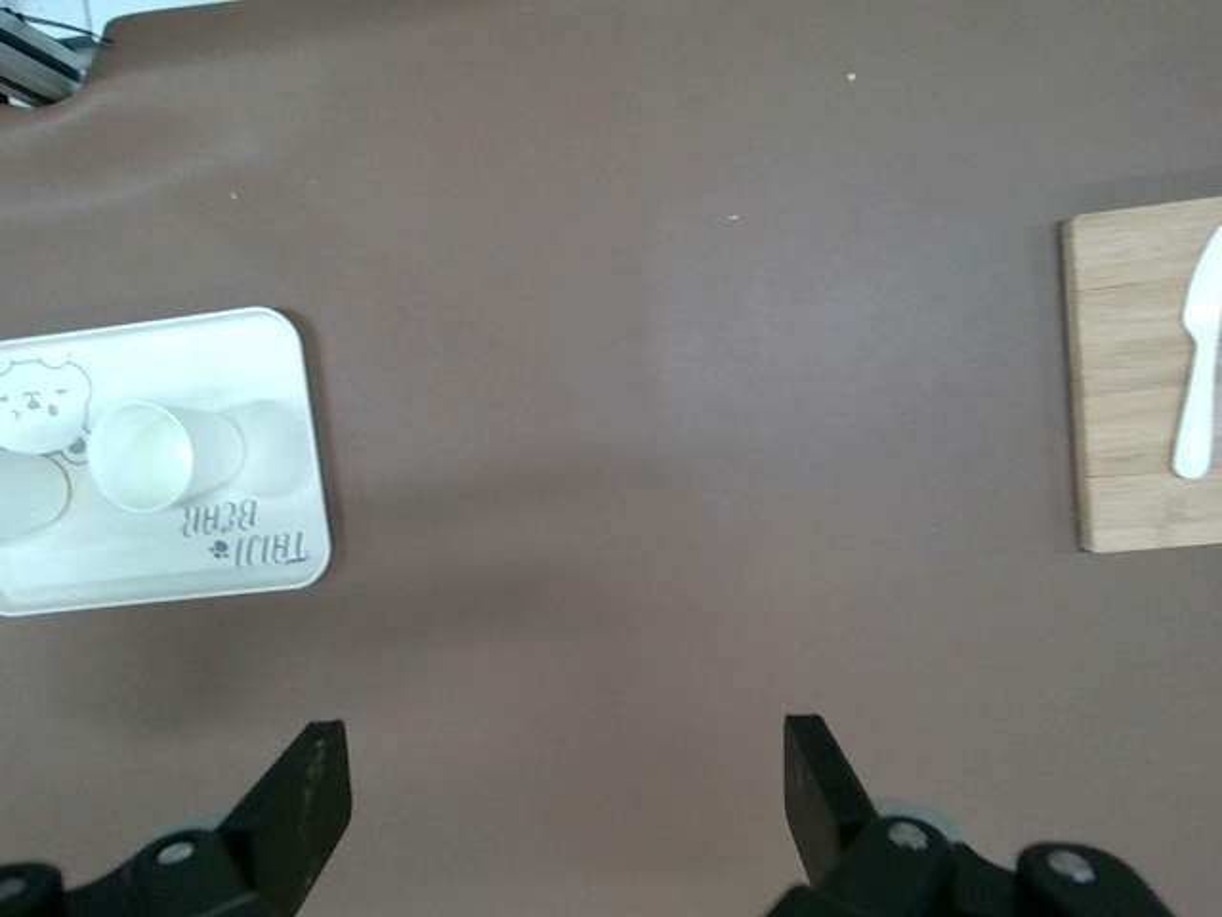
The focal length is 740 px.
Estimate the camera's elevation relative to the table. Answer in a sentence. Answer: The lens's height over the table is 555 millimeters.
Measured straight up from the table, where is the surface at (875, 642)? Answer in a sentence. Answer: Relative to the table, the height of the surface at (875, 642) is 0 millimeters.
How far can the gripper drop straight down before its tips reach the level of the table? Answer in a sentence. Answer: To bring its tips level with the table, the hand must descend 399 millimeters.
